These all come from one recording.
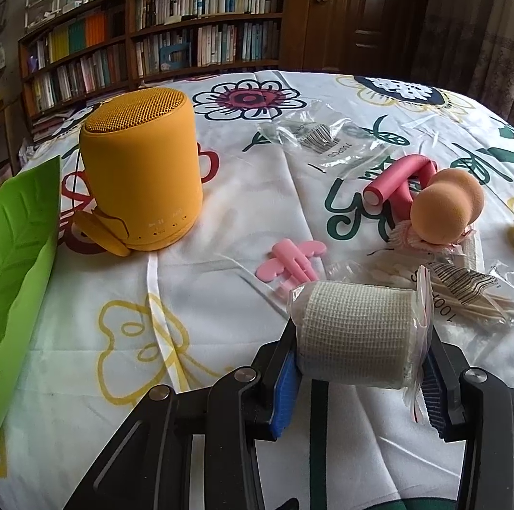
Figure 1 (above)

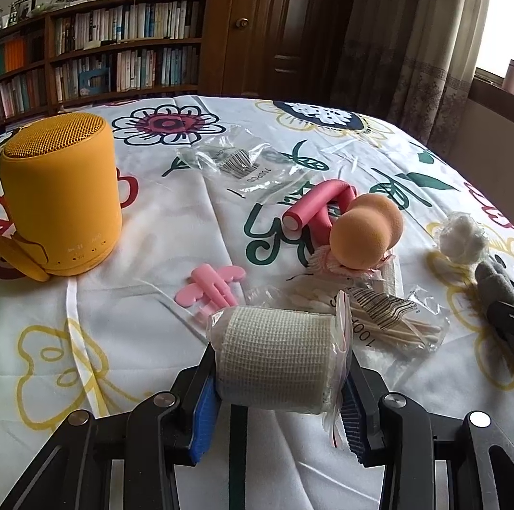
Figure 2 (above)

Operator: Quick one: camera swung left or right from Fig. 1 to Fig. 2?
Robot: Right
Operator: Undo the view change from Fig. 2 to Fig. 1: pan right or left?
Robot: Right
